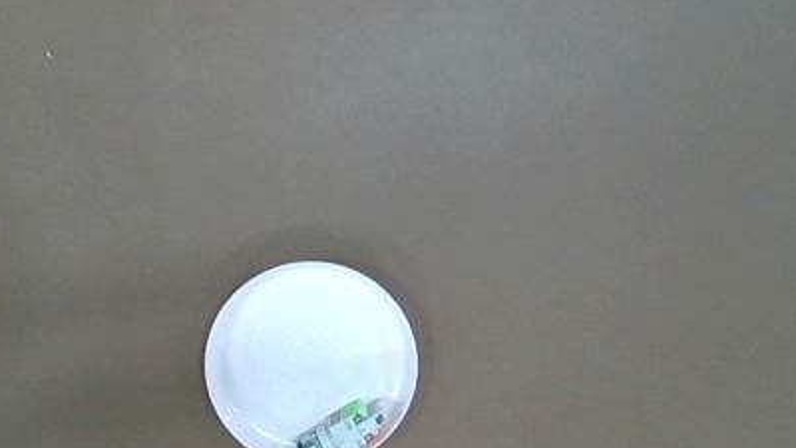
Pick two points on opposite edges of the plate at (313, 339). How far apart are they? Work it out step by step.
True size ≈ 18.3 cm
Edges: (205, 365), (416, 365)
Size in pixels = 416 − 205 = 211 px
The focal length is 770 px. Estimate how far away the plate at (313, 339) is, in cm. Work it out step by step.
Depth = focal length × true size / size in pixels = 770 × 18.3 / 211 = 66.8 cm
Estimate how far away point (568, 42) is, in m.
0.66
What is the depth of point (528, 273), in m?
0.68
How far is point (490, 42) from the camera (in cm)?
65.7
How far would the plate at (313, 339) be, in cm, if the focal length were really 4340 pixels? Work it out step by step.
Depth = focal length × true size / size in pixels = 4340 × 18.3 / 211 = 376.4 cm
